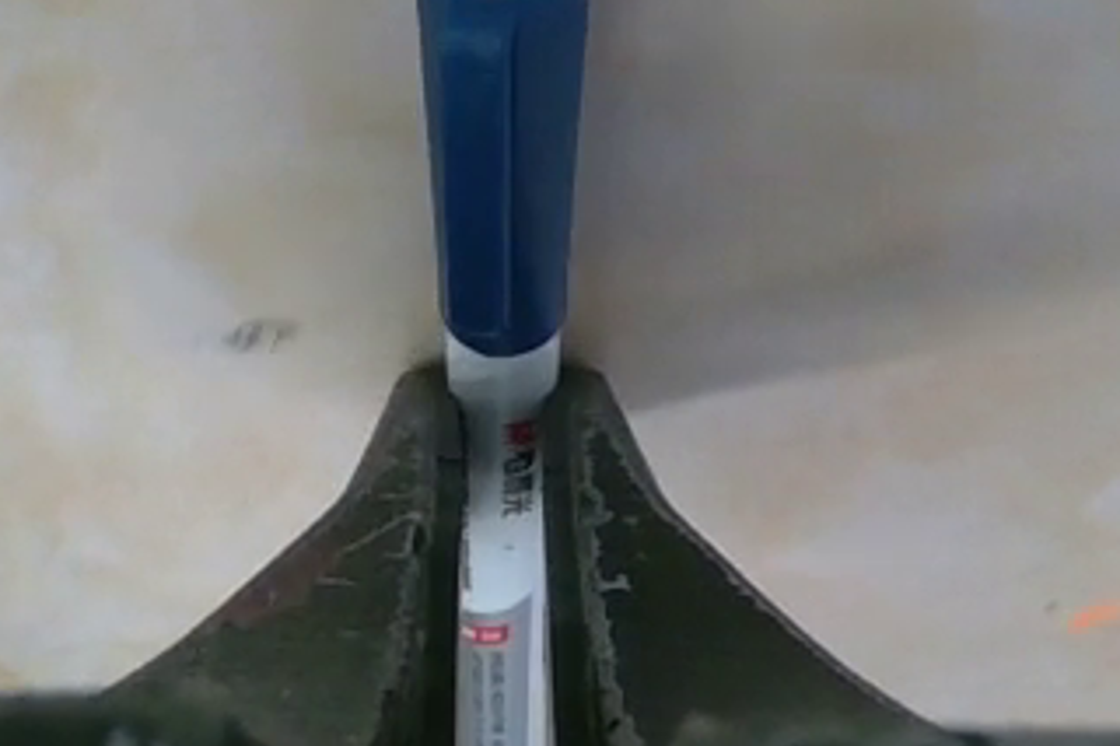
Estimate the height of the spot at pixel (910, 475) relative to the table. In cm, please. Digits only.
0.0
